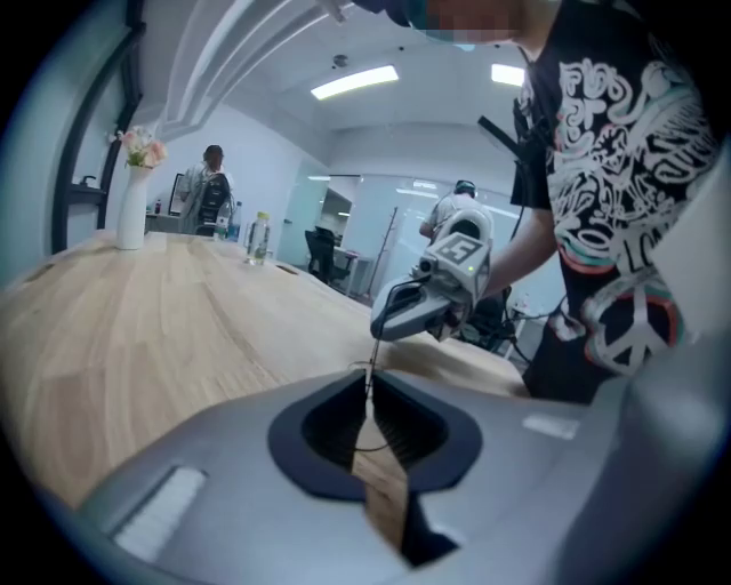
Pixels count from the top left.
Give the depth of point [287, 153] relative to the camera. -> 9.2 feet
depth check: point [318, 256] beyond point [359, 221]? Answer yes or no. -> No
Looking from the camera, how much further away is point [215, 315] than point [240, 366]? -> 0.2 feet
